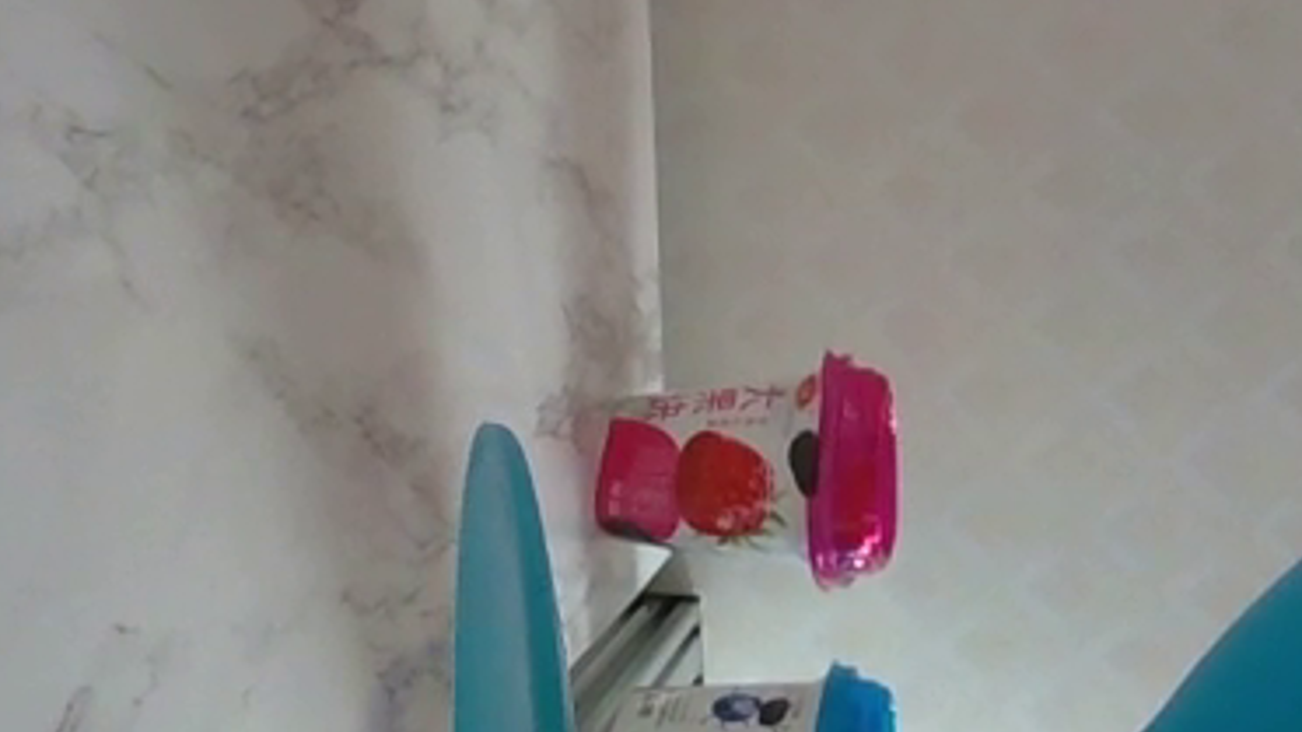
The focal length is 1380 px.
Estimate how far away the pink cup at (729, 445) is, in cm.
56.4
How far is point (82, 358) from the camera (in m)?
0.26
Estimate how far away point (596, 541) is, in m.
0.57
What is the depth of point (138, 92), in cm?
27.8
